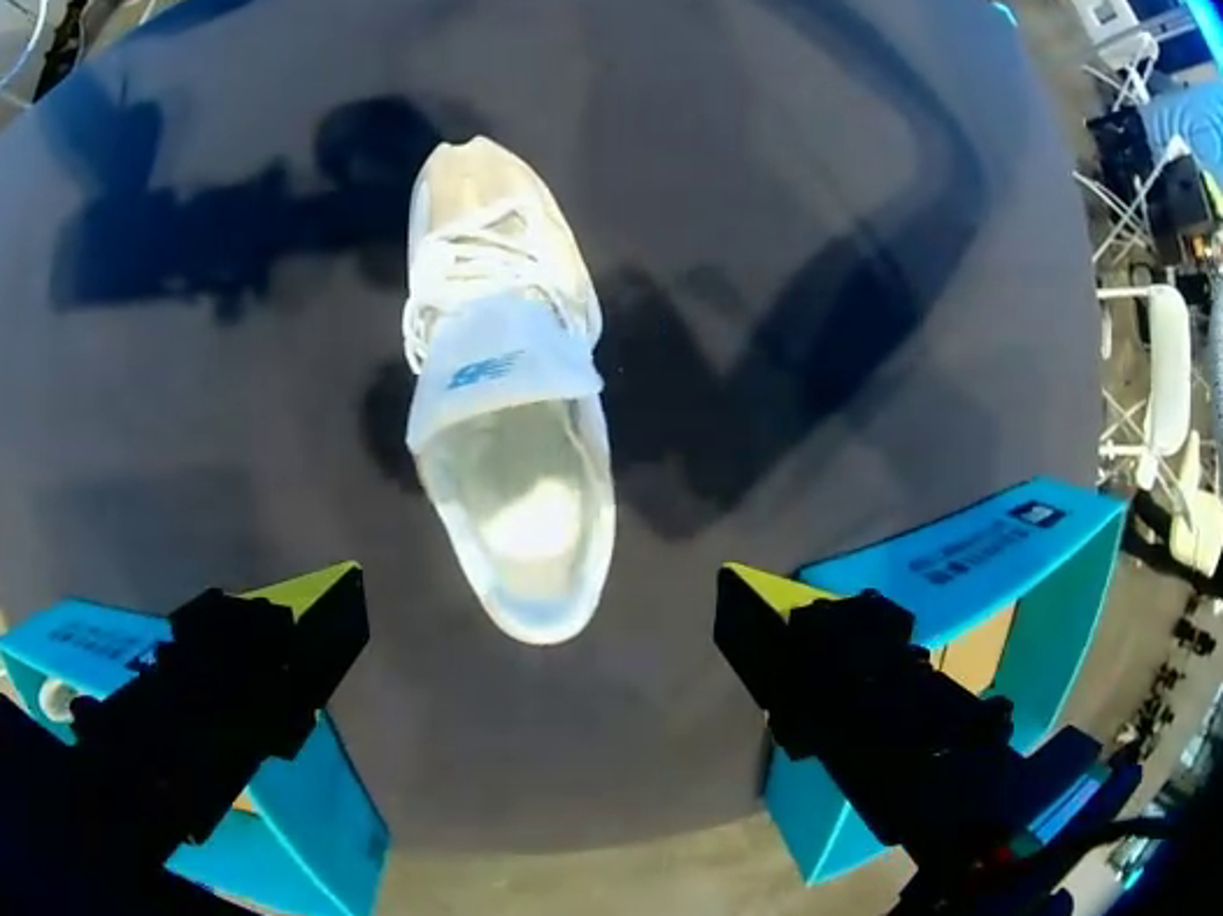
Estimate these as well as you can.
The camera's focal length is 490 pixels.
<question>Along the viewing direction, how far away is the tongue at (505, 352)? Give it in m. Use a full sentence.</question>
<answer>Along the camera's viewing axis, the tongue at (505, 352) is 0.174 m out.</answer>
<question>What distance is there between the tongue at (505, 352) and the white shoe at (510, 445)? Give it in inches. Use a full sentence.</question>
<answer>The straight-line distance between the tongue at (505, 352) and the white shoe at (510, 445) is 2.9 in.</answer>
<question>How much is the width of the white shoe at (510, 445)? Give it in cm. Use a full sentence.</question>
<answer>From the image, the width of the white shoe at (510, 445) is estimated at 6.7 cm.</answer>
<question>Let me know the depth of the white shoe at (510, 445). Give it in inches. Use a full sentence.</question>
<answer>The white shoe at (510, 445) appears at a camera distance of 9.2 in.</answer>
